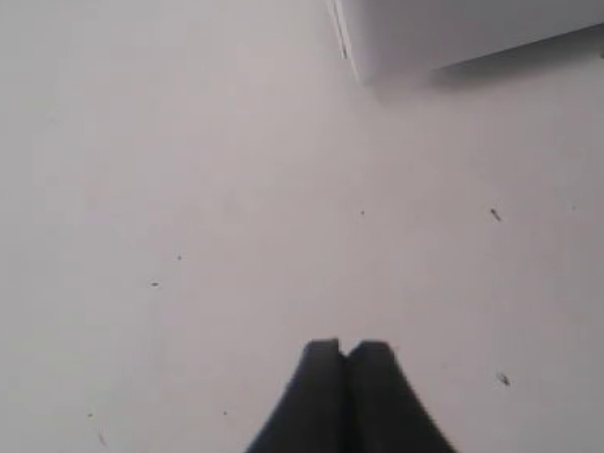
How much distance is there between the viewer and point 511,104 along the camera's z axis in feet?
1.17

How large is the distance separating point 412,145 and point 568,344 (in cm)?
12.5

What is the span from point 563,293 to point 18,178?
26.8 centimetres

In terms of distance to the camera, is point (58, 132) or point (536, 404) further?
point (58, 132)

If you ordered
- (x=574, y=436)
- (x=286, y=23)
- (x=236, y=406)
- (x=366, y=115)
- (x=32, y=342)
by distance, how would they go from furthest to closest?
(x=286, y=23) → (x=366, y=115) → (x=32, y=342) → (x=236, y=406) → (x=574, y=436)

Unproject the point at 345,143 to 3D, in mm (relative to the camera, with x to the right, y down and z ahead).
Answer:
(20, -38, 361)

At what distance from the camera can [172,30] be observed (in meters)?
0.48

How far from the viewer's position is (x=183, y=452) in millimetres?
263

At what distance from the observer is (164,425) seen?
27.2 cm

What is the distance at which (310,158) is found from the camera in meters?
0.36

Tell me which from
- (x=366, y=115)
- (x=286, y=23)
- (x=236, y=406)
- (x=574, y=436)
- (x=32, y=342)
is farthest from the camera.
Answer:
(x=286, y=23)

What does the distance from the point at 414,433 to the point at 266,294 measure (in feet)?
0.71

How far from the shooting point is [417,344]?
0.27 metres

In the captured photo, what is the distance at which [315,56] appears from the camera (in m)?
0.42

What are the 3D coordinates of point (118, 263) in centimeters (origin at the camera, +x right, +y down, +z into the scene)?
(-7.7, 1.5, 33.6)

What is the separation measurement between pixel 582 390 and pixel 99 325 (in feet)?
0.59

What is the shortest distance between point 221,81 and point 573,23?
7.23 inches

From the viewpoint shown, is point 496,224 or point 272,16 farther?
point 272,16

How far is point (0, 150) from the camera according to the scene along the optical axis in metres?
0.42

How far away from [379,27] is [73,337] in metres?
0.17

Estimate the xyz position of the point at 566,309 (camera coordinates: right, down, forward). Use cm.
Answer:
(9.2, 2.9, 26.9)

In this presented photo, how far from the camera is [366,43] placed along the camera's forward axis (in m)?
0.33

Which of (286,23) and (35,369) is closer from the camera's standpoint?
(35,369)
